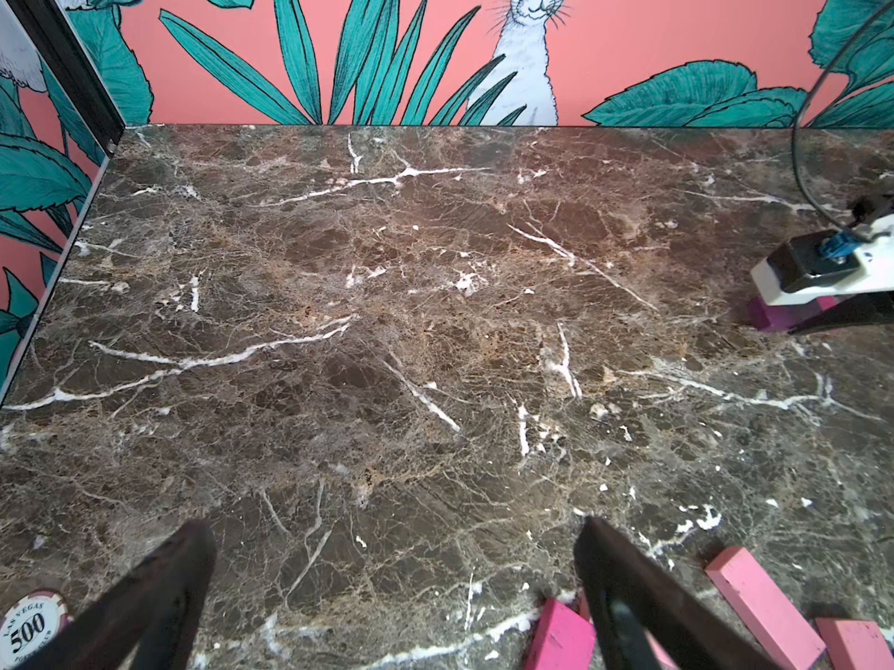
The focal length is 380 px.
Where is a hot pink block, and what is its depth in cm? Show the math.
Pixel: (784, 633)
Edge pixels: (746, 626), (784, 594)
Apparent size = √((784 − 746)² + (626 − 594)²) = 50 px
Real size ≈ 3.3 cm
Distance from the camera = focal length × real size / apparent size = 380 × 3.3 / 50 = 25.1 cm
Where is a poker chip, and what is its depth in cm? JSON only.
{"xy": [35, 620], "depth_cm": 23.5}
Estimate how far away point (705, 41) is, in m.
0.48
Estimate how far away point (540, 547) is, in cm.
27.1
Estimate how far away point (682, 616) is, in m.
0.06
